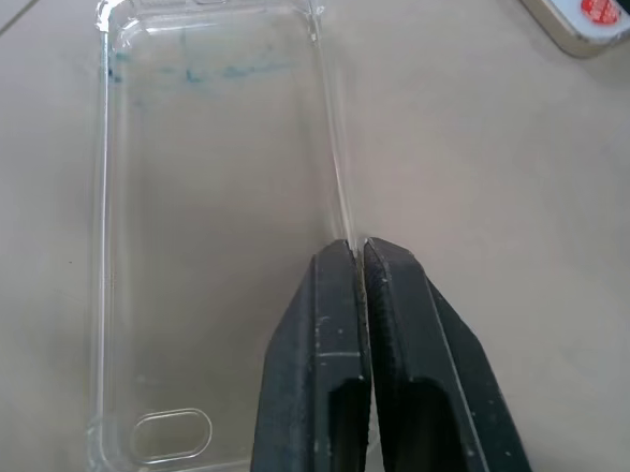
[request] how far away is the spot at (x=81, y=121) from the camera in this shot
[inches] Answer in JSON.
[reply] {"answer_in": 4.5}
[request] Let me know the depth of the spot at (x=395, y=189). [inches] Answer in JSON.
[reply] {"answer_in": 4.3}
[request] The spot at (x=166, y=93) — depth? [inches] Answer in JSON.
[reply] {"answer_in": 4.7}
